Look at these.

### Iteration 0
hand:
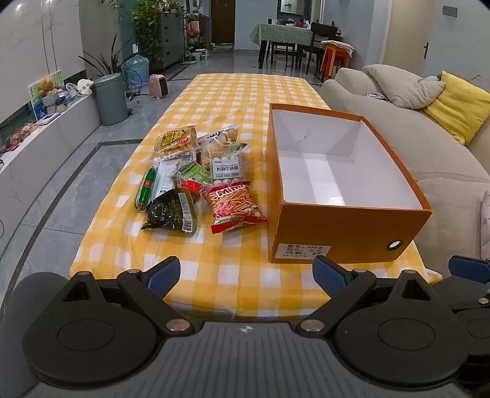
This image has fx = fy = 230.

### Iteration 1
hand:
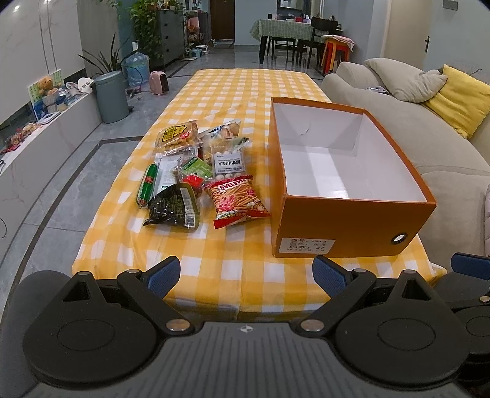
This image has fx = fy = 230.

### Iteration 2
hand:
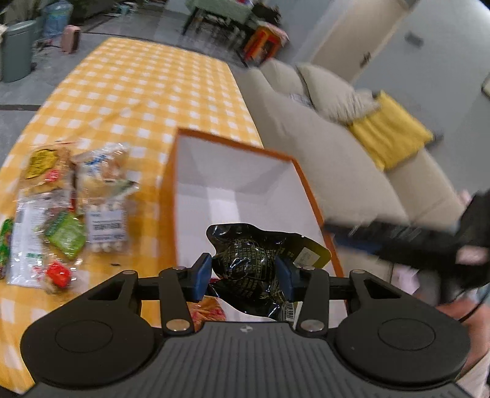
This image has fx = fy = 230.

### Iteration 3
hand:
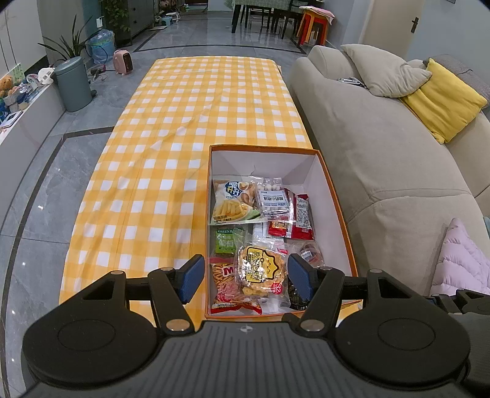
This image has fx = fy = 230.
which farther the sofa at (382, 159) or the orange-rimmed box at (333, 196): The sofa
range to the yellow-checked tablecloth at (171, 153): 530 mm
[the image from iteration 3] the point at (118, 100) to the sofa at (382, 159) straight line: 1661 mm
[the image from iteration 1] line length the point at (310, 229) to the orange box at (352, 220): 51 mm
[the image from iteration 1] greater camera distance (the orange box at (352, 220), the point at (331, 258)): The point at (331, 258)
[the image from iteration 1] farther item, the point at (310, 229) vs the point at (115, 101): The point at (115, 101)
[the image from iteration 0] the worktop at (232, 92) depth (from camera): 826 mm
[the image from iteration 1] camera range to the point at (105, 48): 1571 mm
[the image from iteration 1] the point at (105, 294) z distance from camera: 78 mm
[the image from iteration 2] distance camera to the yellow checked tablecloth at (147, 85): 529 mm
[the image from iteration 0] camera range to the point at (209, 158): 414 mm
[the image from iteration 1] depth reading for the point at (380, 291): 79 mm
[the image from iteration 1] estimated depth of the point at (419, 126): 680 mm
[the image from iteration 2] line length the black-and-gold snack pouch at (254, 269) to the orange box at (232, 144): 245 mm
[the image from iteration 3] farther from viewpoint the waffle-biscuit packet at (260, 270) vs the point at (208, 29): The point at (208, 29)
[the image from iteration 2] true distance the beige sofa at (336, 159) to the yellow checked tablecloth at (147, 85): 687 mm
